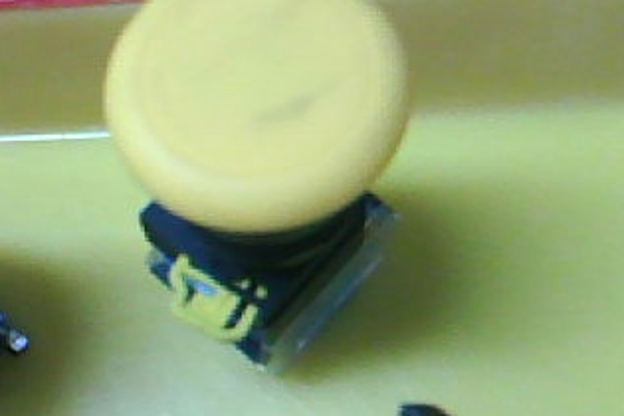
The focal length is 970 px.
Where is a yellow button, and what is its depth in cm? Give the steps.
Pixel: (256, 98)
Edge pixels: (131, 165), (385, 20)
Size in pixels = √((385 - 131)² + (165 - 20)²) = 292 px
Real size ≈ 3.6 cm
Depth = focal length × real size / size in pixels = 970 × 3.6 / 292 = 12.0 cm
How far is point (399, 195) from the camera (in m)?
0.19
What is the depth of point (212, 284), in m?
0.15
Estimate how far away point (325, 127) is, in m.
0.12
